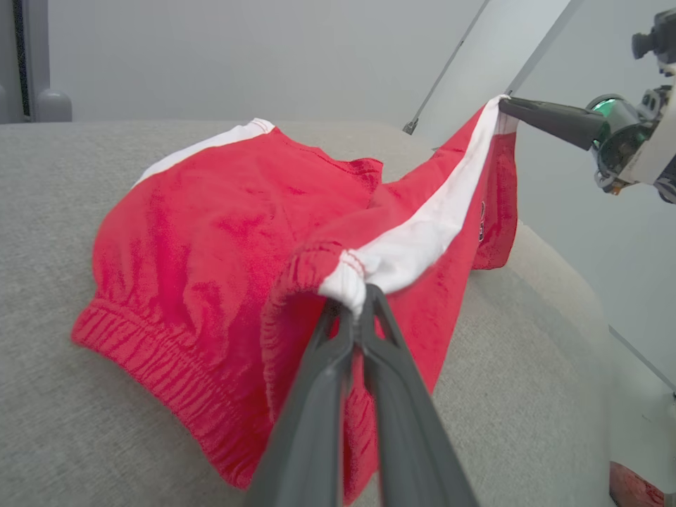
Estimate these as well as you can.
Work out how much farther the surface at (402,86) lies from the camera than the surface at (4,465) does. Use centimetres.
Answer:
92.8
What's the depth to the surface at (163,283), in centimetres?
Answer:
16.5
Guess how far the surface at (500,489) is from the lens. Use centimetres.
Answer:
19.6
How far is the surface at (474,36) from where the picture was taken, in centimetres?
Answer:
104.2
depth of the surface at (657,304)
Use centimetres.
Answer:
90.9
